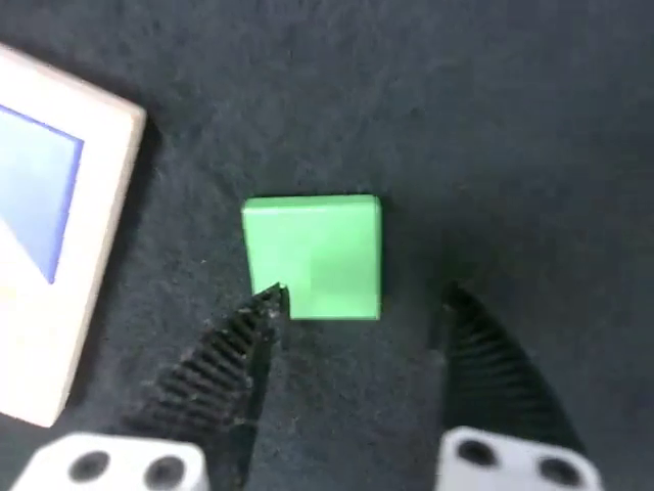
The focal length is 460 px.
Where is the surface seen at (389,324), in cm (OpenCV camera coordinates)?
(2.2, 2.8, 15.2)

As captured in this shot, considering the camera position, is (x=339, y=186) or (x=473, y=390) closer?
(x=473, y=390)

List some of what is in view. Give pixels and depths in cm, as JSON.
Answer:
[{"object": "square wooden tray", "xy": [61, 307], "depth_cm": 14.3}, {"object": "black table cloth", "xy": [511, 123], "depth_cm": 12.1}]

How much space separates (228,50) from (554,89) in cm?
8.2

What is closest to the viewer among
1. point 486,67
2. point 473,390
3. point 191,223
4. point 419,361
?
point 473,390

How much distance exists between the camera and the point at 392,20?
11.0cm

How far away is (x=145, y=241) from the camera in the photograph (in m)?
0.14

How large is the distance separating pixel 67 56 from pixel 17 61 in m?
0.01

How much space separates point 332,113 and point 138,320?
92 millimetres

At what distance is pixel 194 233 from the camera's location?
0.449ft

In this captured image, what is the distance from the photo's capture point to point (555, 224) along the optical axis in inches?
5.27

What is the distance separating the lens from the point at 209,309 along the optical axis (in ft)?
0.49

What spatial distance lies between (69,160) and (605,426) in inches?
7.80

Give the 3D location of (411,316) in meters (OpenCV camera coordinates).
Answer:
(0.029, 0.025, 0.150)

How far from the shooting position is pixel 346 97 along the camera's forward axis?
11.8cm

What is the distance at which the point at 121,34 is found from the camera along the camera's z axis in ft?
0.37

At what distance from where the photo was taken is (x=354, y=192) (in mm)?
130

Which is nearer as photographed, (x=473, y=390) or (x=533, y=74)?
(x=473, y=390)
